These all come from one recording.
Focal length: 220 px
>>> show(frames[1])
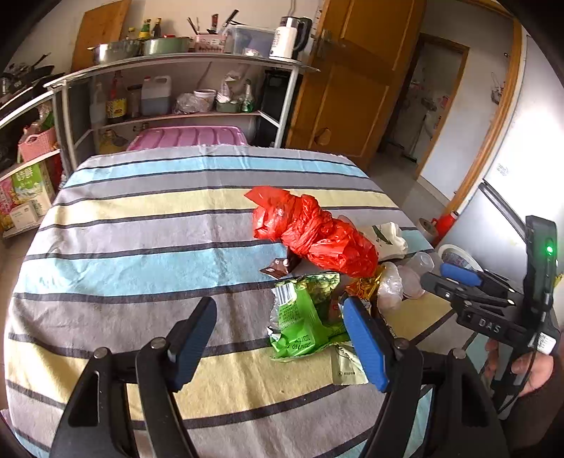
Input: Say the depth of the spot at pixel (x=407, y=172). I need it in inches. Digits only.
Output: 91.6
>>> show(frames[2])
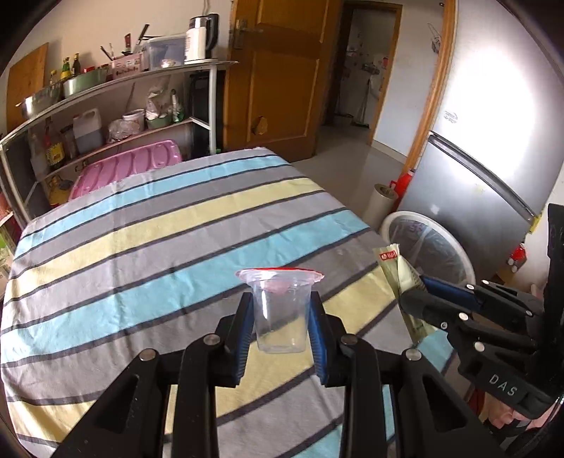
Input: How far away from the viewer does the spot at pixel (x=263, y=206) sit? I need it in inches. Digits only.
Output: 11.9
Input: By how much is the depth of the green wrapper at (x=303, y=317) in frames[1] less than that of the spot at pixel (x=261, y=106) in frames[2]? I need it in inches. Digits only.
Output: 37.5
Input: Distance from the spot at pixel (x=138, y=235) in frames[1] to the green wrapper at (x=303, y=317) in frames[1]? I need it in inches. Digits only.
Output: 7.2
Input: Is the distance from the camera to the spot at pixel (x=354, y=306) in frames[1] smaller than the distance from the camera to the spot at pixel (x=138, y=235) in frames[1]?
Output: yes
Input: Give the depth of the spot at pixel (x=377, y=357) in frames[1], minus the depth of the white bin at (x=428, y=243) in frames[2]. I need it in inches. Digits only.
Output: -14.6
